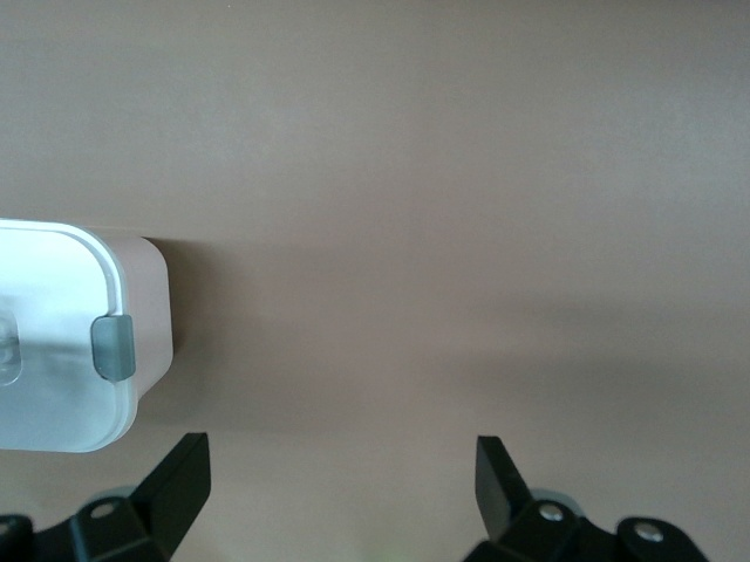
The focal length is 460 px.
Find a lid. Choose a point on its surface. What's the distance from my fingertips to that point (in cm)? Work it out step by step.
Where the fingertips would meet: pixel (348, 447), depth ≈ 16.4 cm
Lid: pixel (68, 398), depth ≈ 45.2 cm
Ahead = object depth - fingertip depth = 45.2 - 16.4 = 28.8 cm
Right of the fingertips ≈ -30.1 cm
Down from the fingertips ≈ 5.7 cm
Distance = √(ahead² + right² + down²) = √(28.8² + (-30.1)² + 5.7²) = 42.0 cm
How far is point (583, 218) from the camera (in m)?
0.535
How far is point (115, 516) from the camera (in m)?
0.104
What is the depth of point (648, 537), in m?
0.093
